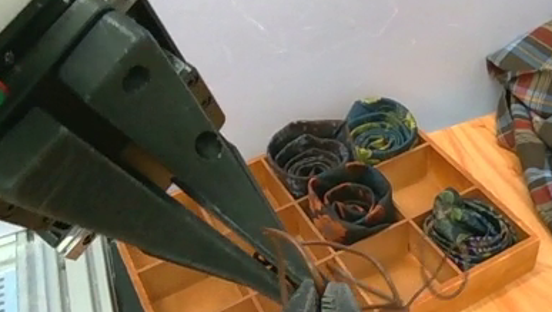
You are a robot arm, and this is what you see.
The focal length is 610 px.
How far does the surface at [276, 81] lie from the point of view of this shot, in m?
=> ~0.703 m
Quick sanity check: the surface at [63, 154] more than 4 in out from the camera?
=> Yes
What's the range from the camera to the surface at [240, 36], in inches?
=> ~25.9 in
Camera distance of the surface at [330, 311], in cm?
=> ~11.8 cm
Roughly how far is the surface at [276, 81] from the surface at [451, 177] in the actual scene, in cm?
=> ~22.2 cm
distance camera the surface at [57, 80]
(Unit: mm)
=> ~156 mm
